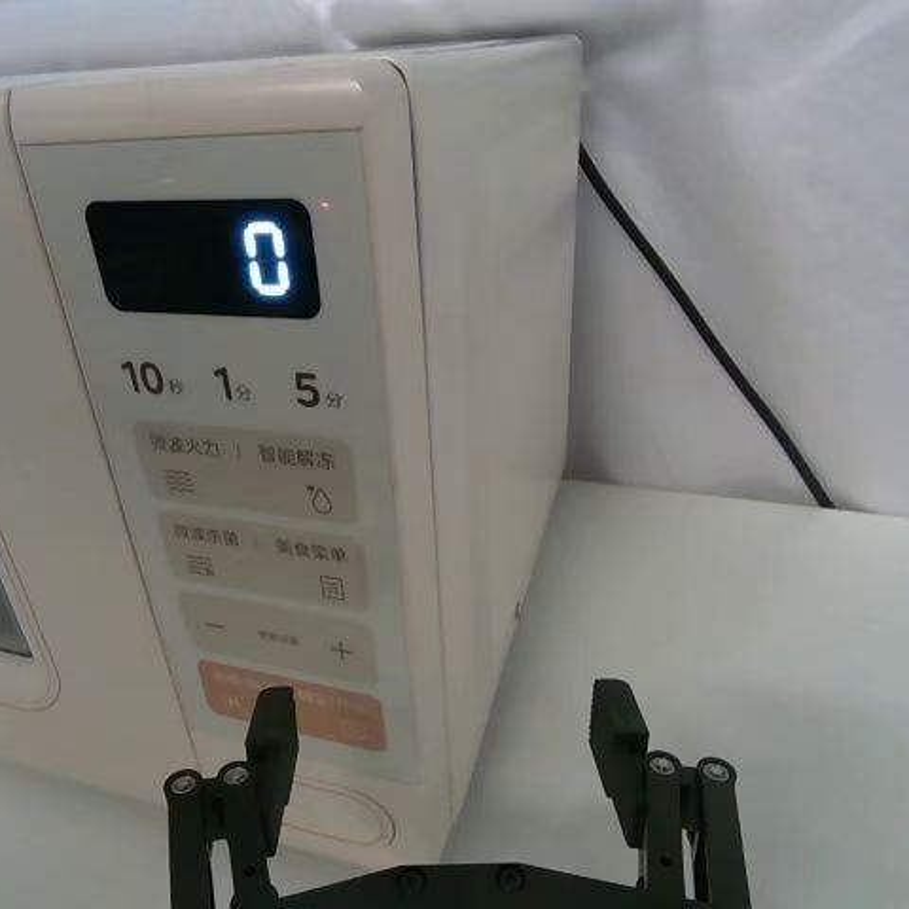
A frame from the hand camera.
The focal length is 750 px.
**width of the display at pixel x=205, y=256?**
Something like 24 millimetres.

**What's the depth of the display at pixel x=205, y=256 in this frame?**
I'd say 154 millimetres.

